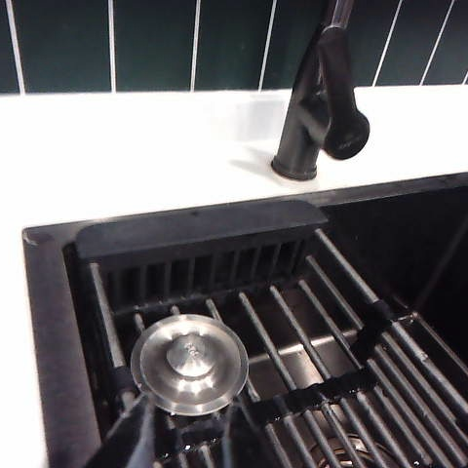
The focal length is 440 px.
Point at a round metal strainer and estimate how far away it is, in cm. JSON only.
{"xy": [188, 358], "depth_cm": 31.8}
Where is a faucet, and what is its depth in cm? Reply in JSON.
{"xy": [325, 119], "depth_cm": 36.9}
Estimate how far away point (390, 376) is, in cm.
32.5
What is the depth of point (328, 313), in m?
0.402
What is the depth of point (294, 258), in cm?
40.4
